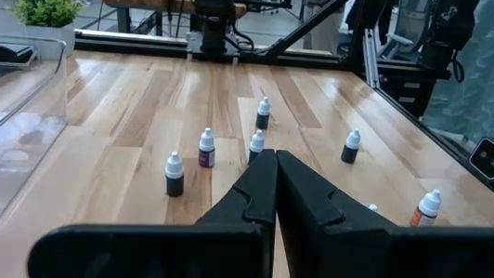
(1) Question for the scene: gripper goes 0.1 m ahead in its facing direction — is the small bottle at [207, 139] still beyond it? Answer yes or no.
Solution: Yes.
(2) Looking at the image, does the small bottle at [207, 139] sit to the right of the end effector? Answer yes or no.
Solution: No.
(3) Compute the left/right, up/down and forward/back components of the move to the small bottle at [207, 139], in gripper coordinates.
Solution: 0.063 m left, 0.093 m down, 0.224 m forward.
